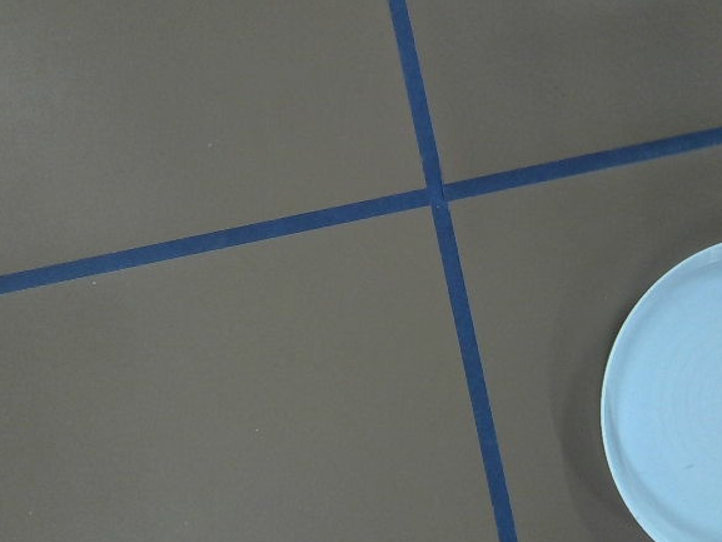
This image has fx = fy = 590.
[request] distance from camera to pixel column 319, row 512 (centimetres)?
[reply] 32.8 centimetres.
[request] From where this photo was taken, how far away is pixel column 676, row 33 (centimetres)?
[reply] 34.1 centimetres.
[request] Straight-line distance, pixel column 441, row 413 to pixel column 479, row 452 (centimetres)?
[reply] 3.1 centimetres.
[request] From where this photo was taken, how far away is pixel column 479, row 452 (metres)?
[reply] 0.330 metres.
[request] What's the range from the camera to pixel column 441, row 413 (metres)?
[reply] 0.331 metres.
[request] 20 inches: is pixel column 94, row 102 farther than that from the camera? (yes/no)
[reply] No.
